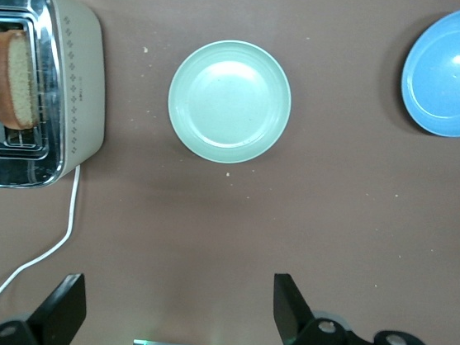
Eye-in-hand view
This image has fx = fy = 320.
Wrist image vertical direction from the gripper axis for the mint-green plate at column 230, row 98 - up
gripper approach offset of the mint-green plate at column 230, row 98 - 39 centimetres
